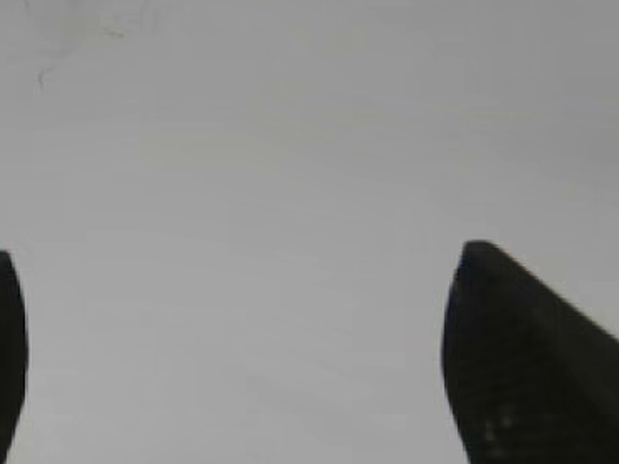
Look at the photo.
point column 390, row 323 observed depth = 35.8 cm
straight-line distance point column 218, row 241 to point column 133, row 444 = 9.5 cm
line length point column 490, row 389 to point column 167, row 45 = 35.3 cm
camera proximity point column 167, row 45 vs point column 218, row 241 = point column 218, row 241
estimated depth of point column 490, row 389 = 11.0 cm
